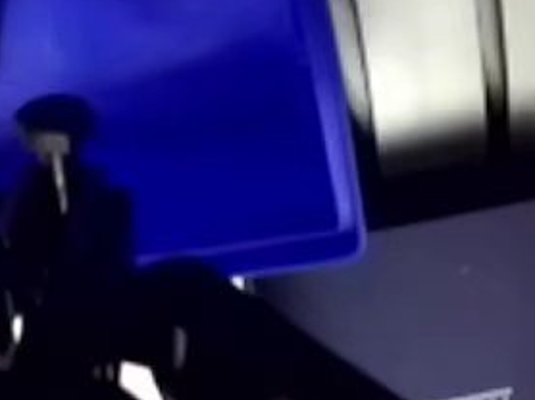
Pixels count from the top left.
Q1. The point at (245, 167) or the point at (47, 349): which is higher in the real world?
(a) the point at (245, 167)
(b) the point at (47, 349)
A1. (b) the point at (47, 349)

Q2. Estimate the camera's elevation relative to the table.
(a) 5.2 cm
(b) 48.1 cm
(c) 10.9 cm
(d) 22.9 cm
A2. (d) 22.9 cm

